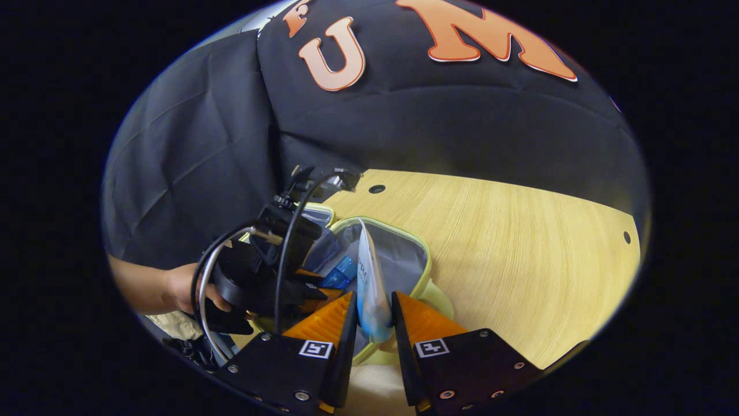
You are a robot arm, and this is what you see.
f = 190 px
estimated depth of the light wooden table at pixel 508,260 - 25 centimetres
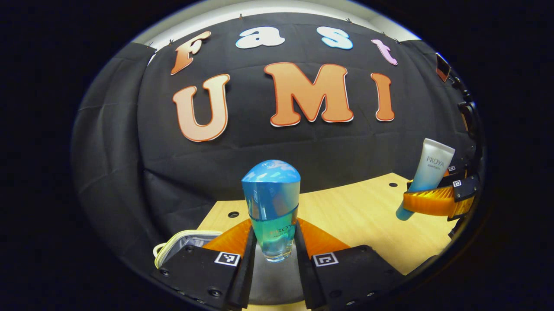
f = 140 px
estimated depth of the spot at 198,239 - 36 centimetres
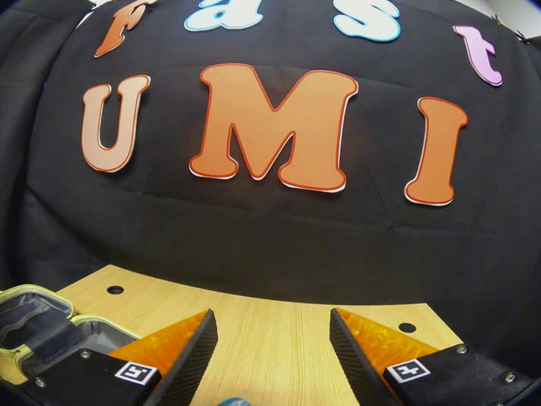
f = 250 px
estimated depth of the table at pixel 274,349 - 43 centimetres
